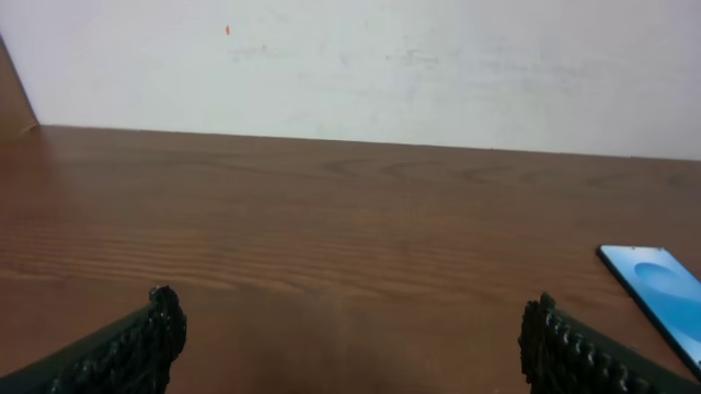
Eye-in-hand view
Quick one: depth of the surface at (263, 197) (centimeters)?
Somewhere near 44.9 cm.

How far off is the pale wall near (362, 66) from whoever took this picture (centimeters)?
I'd say 55.1 cm.

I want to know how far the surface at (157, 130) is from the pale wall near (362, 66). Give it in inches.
About 14.5 in apart.

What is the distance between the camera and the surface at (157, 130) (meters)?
0.612 m or so.

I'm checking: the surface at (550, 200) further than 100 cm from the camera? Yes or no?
no

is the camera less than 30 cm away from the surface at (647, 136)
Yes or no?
no

